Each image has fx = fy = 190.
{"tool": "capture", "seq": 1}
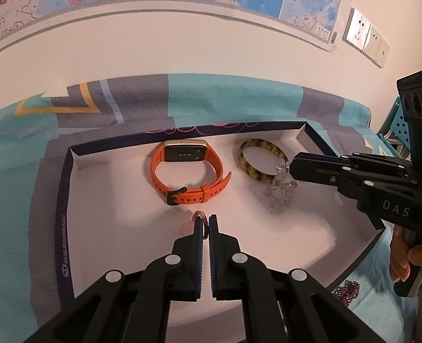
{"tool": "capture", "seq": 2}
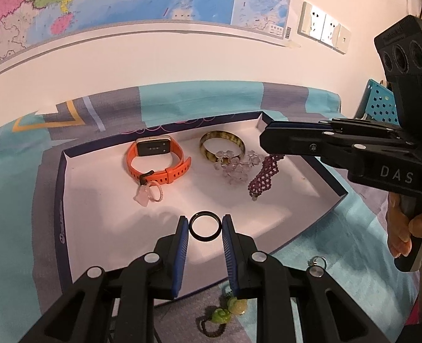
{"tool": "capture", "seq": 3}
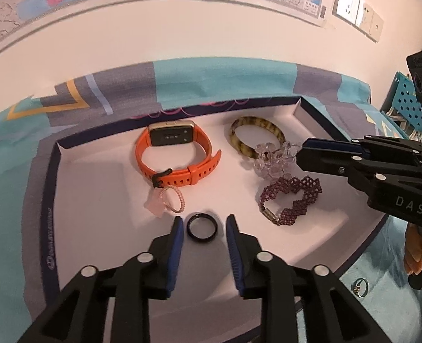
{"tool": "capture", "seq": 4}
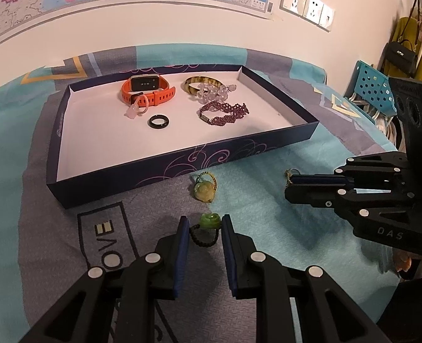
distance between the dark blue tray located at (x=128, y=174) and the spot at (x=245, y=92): 0.246 meters.
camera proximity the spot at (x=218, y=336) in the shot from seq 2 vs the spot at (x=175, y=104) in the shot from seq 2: The spot at (x=218, y=336) in the shot from seq 2.
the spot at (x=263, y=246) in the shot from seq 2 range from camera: 0.167 meters.
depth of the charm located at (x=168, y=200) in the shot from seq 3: 0.141 meters.
